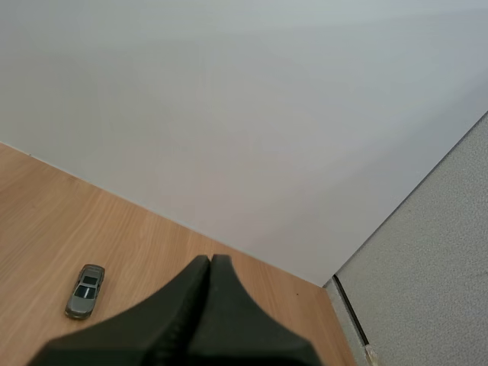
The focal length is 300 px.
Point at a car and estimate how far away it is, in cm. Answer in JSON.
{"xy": [80, 305], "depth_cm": 30.4}
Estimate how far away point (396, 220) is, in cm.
56.7
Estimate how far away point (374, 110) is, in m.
0.472
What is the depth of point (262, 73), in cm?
43.0
